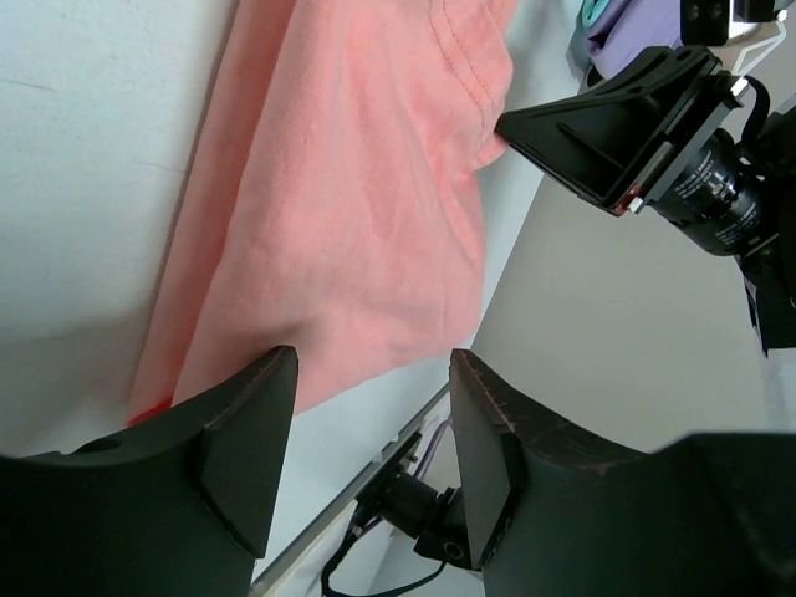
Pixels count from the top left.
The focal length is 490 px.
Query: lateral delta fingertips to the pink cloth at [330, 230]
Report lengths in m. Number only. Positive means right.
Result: -0.013
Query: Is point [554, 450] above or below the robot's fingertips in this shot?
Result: below
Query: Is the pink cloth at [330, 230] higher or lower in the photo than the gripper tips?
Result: higher
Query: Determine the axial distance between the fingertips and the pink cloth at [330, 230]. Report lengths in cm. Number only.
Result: 3.3
